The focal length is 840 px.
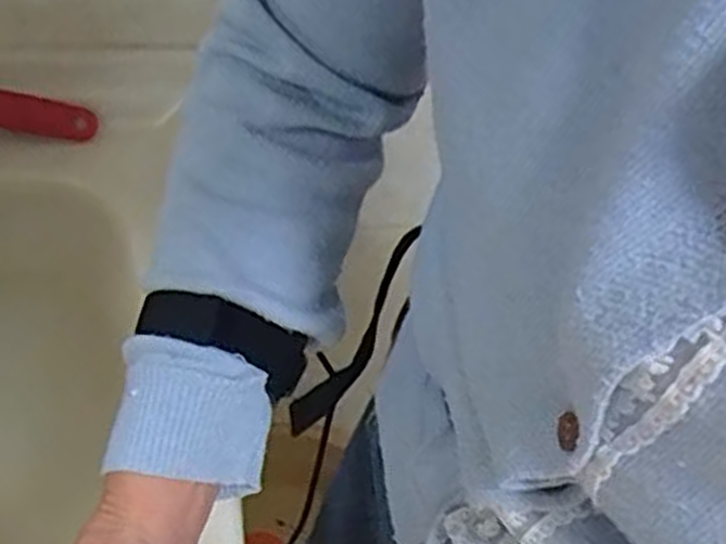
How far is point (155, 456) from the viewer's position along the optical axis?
12.92 inches

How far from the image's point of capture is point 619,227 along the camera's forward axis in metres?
0.213

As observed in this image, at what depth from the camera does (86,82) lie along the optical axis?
769mm

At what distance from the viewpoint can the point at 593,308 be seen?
21.7 centimetres

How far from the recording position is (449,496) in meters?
0.347

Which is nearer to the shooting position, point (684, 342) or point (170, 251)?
point (684, 342)

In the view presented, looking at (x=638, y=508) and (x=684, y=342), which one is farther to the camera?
(x=638, y=508)

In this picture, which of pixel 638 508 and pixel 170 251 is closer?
pixel 638 508

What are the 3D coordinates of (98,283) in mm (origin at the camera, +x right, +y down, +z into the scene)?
(-240, 10, 740)

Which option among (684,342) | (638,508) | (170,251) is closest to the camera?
(684,342)

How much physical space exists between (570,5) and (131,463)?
0.223 m

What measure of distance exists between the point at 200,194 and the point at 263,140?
0.115ft

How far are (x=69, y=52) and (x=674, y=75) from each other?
2.176 ft

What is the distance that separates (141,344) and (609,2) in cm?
21.6

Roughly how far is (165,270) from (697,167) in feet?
0.718

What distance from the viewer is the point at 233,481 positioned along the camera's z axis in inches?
14.00

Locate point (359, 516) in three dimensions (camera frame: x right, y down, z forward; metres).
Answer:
(-0.003, 0.162, 0.546)

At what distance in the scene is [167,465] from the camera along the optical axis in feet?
1.081

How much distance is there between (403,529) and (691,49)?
247 mm

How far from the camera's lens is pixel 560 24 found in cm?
23.0

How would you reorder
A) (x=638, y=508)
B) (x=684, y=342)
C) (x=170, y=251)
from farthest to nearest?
(x=170, y=251) > (x=638, y=508) > (x=684, y=342)

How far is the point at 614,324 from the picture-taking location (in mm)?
213

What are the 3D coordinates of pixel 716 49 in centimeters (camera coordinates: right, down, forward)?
(7.0, -4.4, 19.7)
